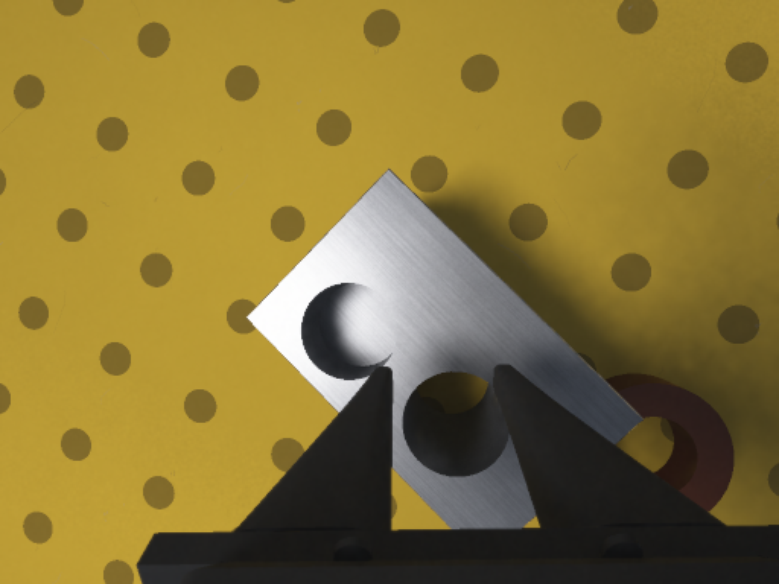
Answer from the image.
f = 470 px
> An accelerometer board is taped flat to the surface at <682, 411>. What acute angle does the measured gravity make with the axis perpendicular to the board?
0°
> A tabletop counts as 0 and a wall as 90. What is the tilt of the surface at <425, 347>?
0°
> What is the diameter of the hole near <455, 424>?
3 cm
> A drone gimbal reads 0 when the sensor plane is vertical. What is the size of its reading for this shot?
83°
